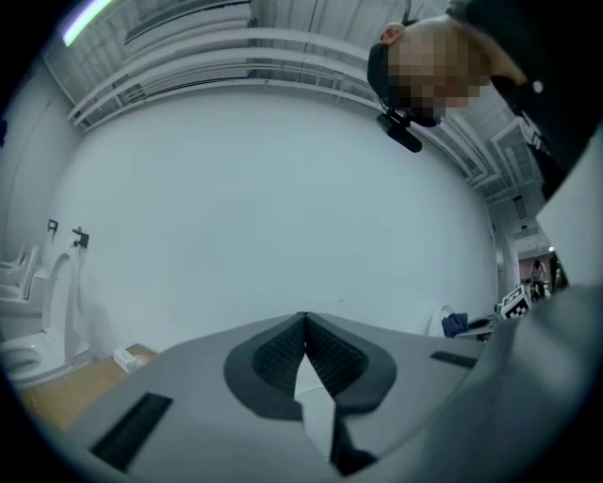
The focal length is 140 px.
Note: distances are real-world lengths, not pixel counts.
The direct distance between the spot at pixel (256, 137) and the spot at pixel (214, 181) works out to 37cm.
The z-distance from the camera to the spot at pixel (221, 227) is 57cm.
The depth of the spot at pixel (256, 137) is 71cm.
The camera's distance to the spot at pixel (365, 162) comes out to 80cm.
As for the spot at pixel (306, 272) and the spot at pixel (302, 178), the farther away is the spot at pixel (302, 178).
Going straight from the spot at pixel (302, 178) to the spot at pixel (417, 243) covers 78cm.
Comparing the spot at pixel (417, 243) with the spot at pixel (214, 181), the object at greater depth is the spot at pixel (417, 243).
